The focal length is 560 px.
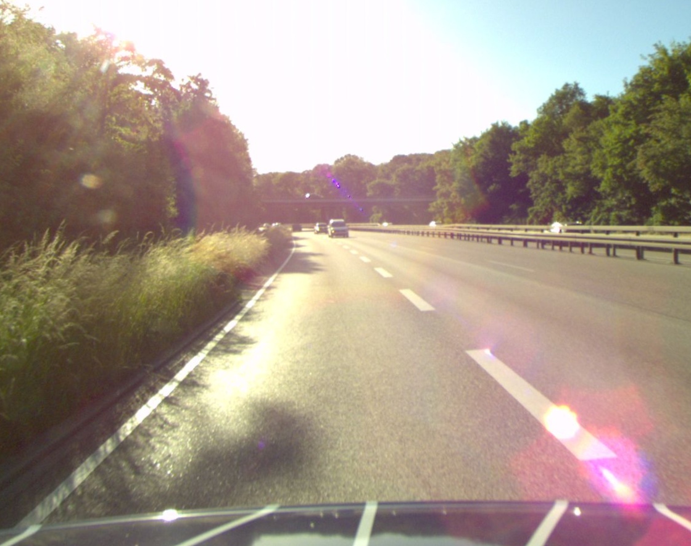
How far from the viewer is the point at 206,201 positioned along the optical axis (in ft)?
121

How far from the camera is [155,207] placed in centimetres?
2165

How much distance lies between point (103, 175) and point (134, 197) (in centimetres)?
315

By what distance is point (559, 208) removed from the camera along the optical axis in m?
58.0

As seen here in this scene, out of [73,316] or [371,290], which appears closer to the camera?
[73,316]

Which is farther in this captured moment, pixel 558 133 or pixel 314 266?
pixel 558 133

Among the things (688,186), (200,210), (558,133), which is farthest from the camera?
(558,133)

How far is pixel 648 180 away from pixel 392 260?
1007 inches

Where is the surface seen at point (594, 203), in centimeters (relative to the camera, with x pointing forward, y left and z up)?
(5367, -2466, 688)

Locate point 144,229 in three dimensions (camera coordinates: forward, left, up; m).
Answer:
(21.73, 7.58, 1.70)

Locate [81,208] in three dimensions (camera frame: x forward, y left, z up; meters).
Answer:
(14.12, 6.46, 1.63)

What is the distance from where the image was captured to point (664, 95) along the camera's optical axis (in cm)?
4106

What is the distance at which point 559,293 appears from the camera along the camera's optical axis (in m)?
11.7

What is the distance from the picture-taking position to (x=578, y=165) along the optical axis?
56.3 meters

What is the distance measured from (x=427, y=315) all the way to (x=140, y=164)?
14526mm

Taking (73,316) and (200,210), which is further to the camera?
(200,210)

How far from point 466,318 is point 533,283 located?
489 cm

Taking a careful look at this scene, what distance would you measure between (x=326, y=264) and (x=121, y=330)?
605 inches

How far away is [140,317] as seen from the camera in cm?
691

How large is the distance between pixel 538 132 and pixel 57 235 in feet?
208

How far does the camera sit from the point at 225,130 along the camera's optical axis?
4535cm

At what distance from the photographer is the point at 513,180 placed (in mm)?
76874

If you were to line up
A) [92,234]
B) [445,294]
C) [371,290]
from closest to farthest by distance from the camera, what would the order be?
[445,294], [371,290], [92,234]
